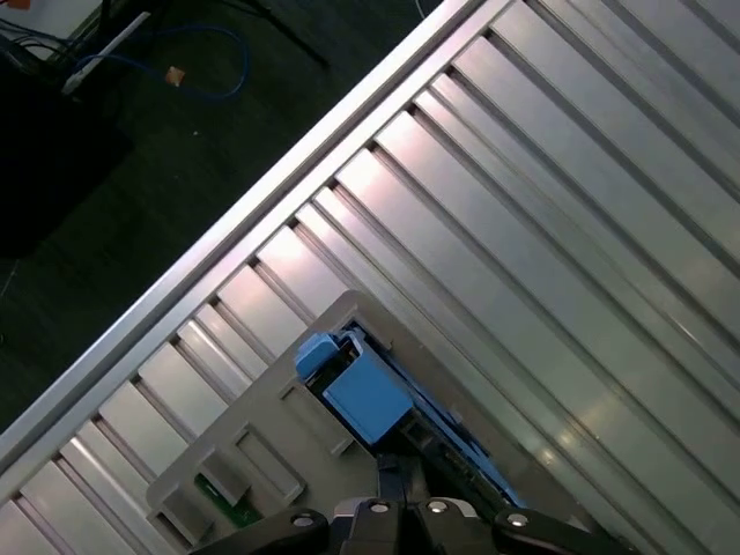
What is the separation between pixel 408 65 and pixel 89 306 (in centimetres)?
110.8

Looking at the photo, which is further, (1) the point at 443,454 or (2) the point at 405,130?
(2) the point at 405,130

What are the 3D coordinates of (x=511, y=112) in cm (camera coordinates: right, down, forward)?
(10.1, -12.2, 32.7)

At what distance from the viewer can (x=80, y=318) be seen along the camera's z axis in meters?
1.13

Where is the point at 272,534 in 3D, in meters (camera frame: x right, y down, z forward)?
(-0.021, 0.053, 0.095)

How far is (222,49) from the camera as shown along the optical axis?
46.23 inches

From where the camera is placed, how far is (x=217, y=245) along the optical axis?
1.071ft

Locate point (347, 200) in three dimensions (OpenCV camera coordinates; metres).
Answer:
(-0.017, -0.060, 0.334)

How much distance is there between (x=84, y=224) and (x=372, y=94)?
1.10 meters

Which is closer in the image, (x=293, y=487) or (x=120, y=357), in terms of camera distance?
(x=293, y=487)

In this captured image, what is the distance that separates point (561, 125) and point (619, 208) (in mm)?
72

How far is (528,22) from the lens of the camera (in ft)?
1.08

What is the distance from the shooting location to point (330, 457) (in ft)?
1.02

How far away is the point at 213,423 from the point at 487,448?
18.8 cm

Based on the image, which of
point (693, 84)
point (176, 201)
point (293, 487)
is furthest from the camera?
point (176, 201)

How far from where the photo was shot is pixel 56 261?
1.15 metres

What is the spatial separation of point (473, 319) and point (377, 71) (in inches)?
7.57

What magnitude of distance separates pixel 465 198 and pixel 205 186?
0.97m

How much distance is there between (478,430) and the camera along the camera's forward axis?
30.9cm

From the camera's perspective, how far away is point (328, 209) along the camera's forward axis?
0.33 meters

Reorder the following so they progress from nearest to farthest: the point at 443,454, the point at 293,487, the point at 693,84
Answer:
the point at 443,454 → the point at 293,487 → the point at 693,84

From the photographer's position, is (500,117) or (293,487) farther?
(500,117)

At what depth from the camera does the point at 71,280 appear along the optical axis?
1142 mm
